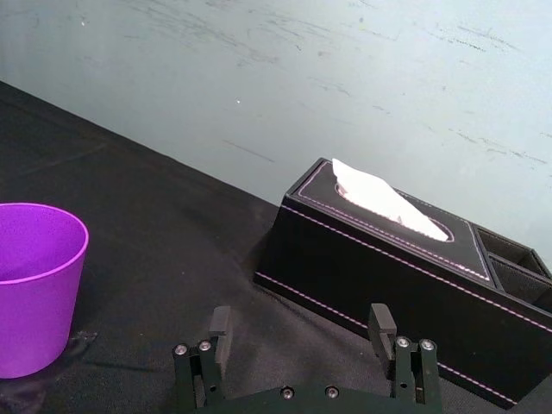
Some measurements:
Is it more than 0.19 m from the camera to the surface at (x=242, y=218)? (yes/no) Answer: yes
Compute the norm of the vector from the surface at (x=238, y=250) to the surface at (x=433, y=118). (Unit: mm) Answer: 427 mm
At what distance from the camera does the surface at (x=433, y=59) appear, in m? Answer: 0.541 m
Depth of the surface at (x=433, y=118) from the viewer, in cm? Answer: 57.3 cm
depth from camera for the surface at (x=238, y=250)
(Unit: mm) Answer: 345 mm
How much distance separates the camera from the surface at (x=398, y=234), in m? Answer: 0.270 m
